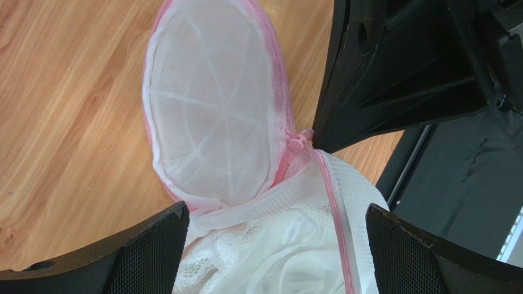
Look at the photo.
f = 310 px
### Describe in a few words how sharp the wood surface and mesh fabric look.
Fairly clear, slightly soft

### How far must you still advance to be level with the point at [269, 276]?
1.0 centimeters

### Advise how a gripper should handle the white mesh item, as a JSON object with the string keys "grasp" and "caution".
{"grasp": "pinch the edging or a gathered fold of the fabric", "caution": "lift slowly so the thin mesh does not snag or tear"}

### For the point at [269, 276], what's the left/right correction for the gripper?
left: 0.6 centimeters

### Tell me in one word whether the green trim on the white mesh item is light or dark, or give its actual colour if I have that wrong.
Pink

